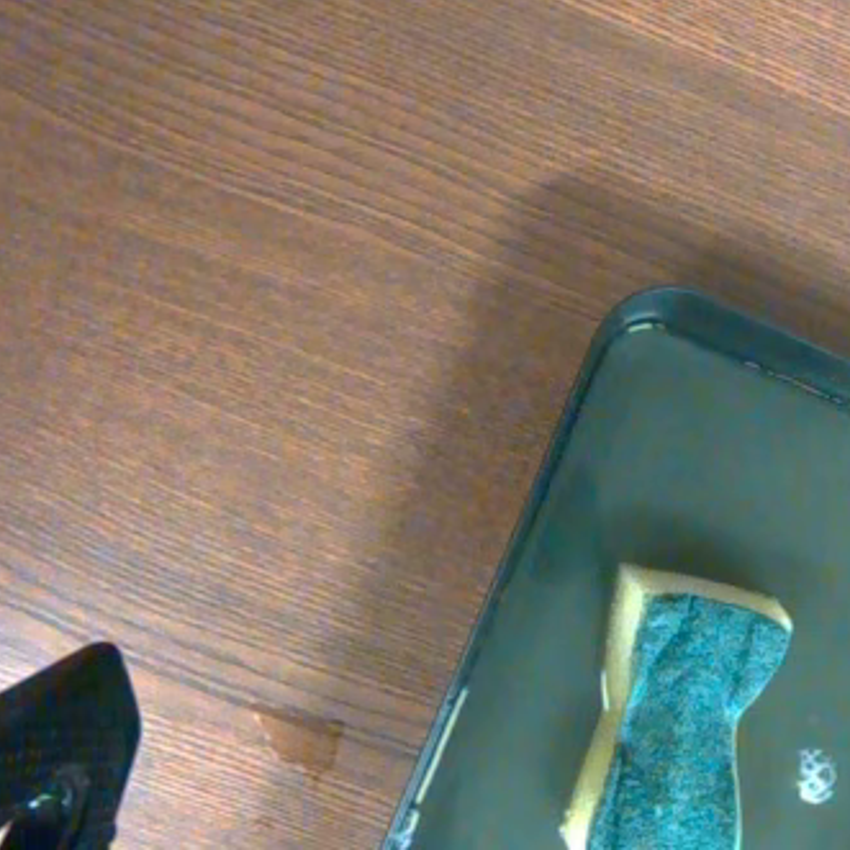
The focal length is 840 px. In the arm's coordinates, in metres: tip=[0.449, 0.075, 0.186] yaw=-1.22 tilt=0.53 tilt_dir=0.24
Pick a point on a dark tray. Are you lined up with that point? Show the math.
Dark tray: pixel (758, 468)
Going straight down, the gripper lands at: (513, 527)
Offset right in the picture ≈ 0.086 m
Offset up in the picture ≈ 0.020 m
Picture right, in the arm's axes = (cos(yaw), sin(yaw)) = (cos(-1.22), sin(-1.22)) = (0.344, -0.939)
Picture up, in the arm's axes = (-sin(yaw), cos(yaw)) = (0.939, 0.344)
Move = offset right · picture right + offset up · picture up = 0.086 · (0.344, -0.939) + 0.020 · (0.939, 0.344) = (0.048, -0.074) m
Goal = tip + move = (0.449, 0.075) + (0.048, -0.074) = (0.497, 0.001) m
Distance to move = √(0.048² + (-0.074)²) = 0.088 m
Lined up (within 0.02 m)? 0.088 ≥ 0.02, so no
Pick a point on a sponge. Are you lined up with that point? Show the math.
Sponge: pixel (694, 630)
Going straight down, the gripper lands at: (513, 527)
Offset right in the picture ≈ 0.057 m
Offset up in the picture ≈ -0.030 m
Picture right, in the arm's axes = (cos(yaw), sin(yaw)) = (cos(-1.22), sin(-1.22)) = (0.344, -0.939)
Picture up, in the arm's axes = (-sin(yaw), cos(yaw)) = (0.939, 0.344)
Move = offset right · picture right + offset up · picture up = 0.057 · (0.344, -0.939) + (-0.030) · (0.939, 0.344) = (-0.009, -0.064) m
Goal = tip + move = (0.449, 0.075) + (-0.009, -0.064) = (0.440, 0.011) m
Distance to move = √((-0.009)² + (-0.064)²) = 0.065 m
Lined up (within 0.02 m)? 0.065 ≥ 0.02, so no
